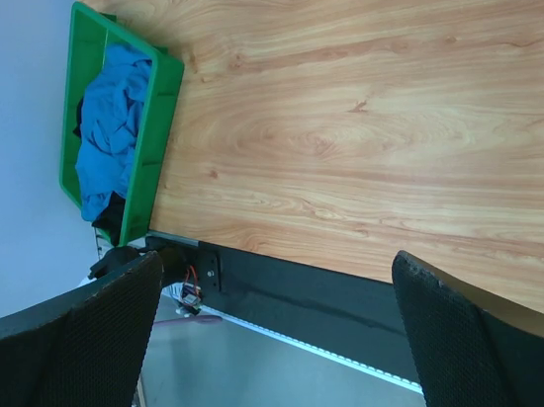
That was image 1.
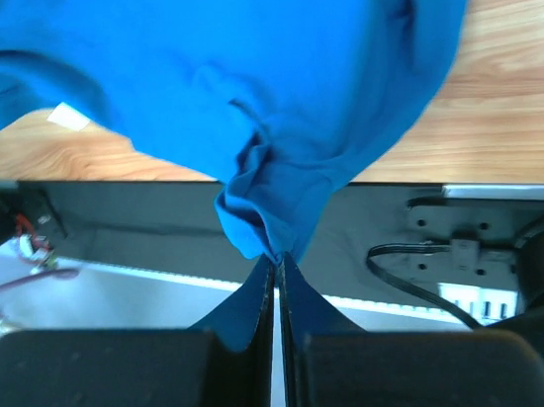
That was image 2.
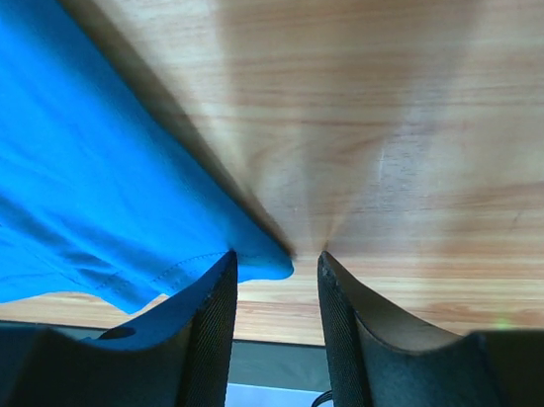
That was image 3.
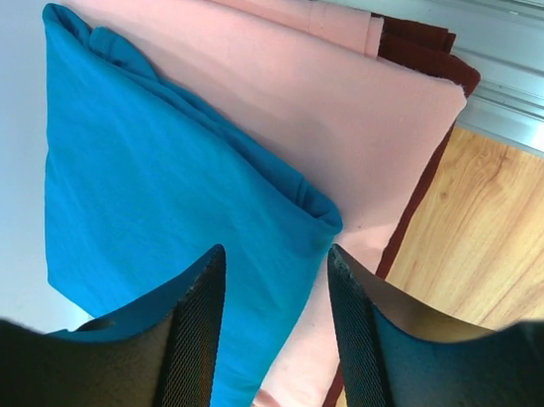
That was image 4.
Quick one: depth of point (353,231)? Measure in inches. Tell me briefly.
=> 6.9 inches.
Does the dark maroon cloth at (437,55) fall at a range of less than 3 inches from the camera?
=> no
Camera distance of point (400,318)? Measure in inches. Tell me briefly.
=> 3.2 inches, roughly.
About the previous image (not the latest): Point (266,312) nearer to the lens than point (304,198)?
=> no
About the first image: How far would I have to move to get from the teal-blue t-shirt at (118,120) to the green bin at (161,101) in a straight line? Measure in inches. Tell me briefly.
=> It comes to 4.2 inches.
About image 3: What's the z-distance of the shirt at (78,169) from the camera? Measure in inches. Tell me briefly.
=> Somewhere near 4.6 inches.
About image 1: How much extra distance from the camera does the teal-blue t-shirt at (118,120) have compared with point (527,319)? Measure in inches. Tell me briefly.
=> 22.5 inches.
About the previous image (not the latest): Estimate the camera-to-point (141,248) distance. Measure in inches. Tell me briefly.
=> Maybe 6.0 inches.
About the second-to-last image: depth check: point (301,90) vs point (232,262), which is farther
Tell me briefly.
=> point (232,262)
